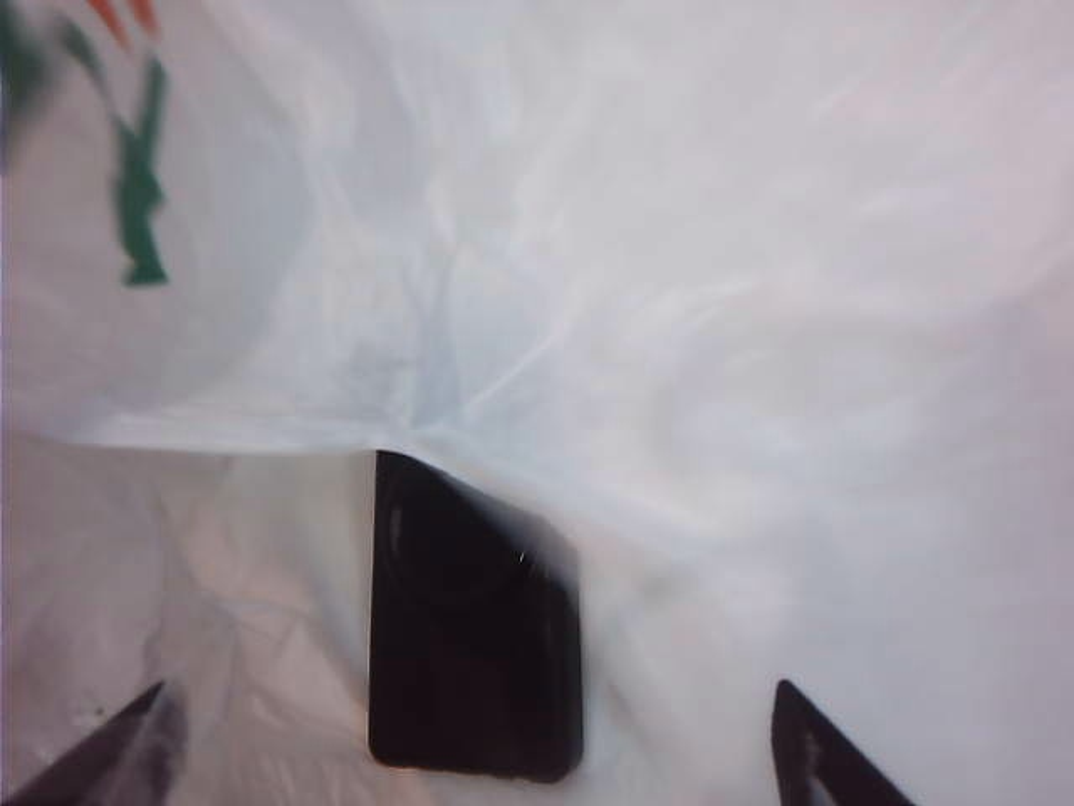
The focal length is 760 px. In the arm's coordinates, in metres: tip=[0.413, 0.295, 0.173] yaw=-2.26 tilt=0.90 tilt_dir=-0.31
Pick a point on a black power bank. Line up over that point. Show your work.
Black power bank: pixel (474, 632)
Where the gripper would land: (726, 652)
Gap right in the picture ≈ -0.073 m
Gap up in the picture ≈ 0.003 m
Picture right, in the arm's axes = (cos(yaw), sin(yaw)) = (cos(-2.26), sin(-2.26)) = (-0.636, -0.772)
Picture up, in the arm's axes = (-sin(yaw), cos(yaw)) = (0.772, -0.636)
Move = gap right × picture right + gap up × picture up = -0.073 × (-0.636, -0.772) + 0.003 × (0.772, -0.636) = (0.049, 0.054) m
New position = tip + move = (0.413, 0.295) + (0.049, 0.054) = (0.462, 0.349) m
Distance to move = √(0.049² + 0.054²) = 0.073 m
Lined up already (within 0.02 m)? 0.073 ≥ 0.02, so no
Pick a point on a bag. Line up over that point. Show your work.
Bag: pixel (672, 301)
Where the gripper would land: (726, 652)
Gap right in the picture ≈ -0.009 m
Gap up in the picture ≈ 0.102 m
Picture right, in the arm's axes = (cos(yaw), sin(yaw)) = (cos(-2.26), sin(-2.26)) = (-0.636, -0.772)
Picture up, in the arm's axes = (-sin(yaw), cos(yaw)) = (0.772, -0.636)
Move = gap right × picture right + gap up × picture up = -0.009 × (-0.636, -0.772) + 0.102 × (0.772, -0.636) = (0.084, -0.058) m
New position = tip + move = (0.413, 0.295) + (0.084, -0.058) = (0.497, 0.237) m
Distance to move = √(0.084² + (-0.058)²) = 0.102 m
Lined up already (within 0.02 m)? 0.102 ≥ 0.02, so no
